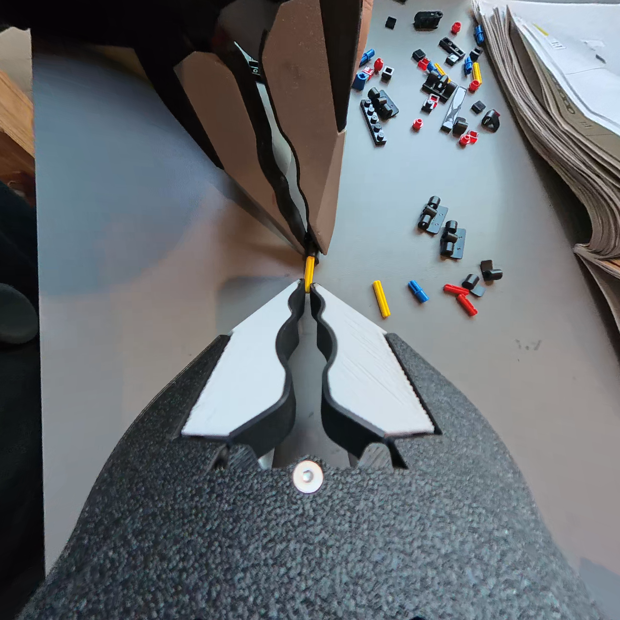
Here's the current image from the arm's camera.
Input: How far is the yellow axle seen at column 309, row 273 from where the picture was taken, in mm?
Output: It's roughly 152 mm from the lens.
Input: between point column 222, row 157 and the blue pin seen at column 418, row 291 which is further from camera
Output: Looks like the blue pin seen at column 418, row 291.
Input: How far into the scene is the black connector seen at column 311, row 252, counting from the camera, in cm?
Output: Its depth is about 15.4 cm.
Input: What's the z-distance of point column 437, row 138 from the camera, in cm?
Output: I'd estimate 20.2 cm.
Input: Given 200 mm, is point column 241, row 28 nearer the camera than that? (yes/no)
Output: yes
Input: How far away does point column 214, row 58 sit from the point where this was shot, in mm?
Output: Close to 103 mm.
